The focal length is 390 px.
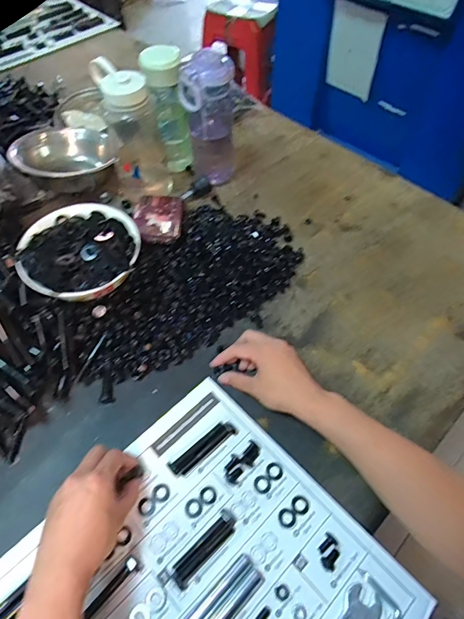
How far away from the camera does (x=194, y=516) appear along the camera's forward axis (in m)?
0.428

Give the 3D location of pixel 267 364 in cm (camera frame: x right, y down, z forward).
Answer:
(4.3, 6.6, 47.3)

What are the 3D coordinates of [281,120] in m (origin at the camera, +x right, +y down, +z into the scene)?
(0.109, -0.416, 0.858)

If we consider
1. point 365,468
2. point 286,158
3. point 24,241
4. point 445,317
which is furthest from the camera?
point 286,158

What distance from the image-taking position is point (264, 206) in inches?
27.83

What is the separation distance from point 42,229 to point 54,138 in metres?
0.334

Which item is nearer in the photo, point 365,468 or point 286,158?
point 365,468

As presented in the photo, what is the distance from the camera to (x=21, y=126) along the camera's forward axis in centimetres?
78.5

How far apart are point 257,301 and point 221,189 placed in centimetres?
27.4

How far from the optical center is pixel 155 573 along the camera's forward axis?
1.311ft

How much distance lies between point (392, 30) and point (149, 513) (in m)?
1.625

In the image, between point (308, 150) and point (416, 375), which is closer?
point (416, 375)

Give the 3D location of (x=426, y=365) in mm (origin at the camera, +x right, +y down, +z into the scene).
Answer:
(264, 75, 528)

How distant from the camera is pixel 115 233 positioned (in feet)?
1.576

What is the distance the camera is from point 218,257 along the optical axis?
0.564 meters

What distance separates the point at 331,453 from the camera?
0.459 metres

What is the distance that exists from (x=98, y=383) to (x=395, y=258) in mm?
495

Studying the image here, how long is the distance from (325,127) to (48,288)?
1.759 m

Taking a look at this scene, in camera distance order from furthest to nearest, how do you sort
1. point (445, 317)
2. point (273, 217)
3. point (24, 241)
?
1. point (273, 217)
2. point (445, 317)
3. point (24, 241)

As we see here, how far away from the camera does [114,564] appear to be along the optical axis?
0.402 m

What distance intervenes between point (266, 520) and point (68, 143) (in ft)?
2.365

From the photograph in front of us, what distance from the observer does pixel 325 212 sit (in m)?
0.695

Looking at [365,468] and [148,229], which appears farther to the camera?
[148,229]
